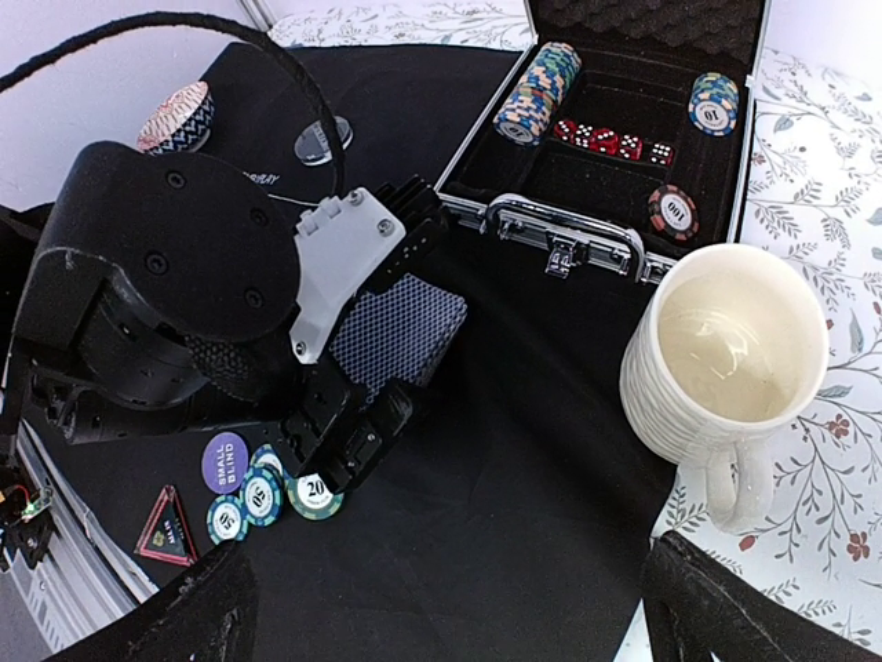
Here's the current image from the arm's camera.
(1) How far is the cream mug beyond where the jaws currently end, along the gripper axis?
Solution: 15.0 centimeters.
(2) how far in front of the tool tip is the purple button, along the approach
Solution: 17.9 centimeters.
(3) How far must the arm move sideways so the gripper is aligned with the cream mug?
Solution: 16.7 centimeters right.
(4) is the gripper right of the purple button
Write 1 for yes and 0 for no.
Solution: 1
